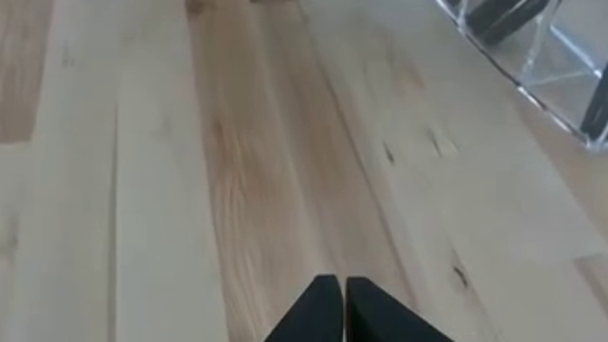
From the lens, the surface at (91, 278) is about 23.2 cm away.
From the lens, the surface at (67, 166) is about 27.6 cm away.
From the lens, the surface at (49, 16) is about 36.6 cm away.
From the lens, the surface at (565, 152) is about 30.0 cm away.
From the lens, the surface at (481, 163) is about 29.1 cm away.
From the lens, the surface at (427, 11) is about 39.0 cm away.
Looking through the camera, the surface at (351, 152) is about 29.2 cm away.
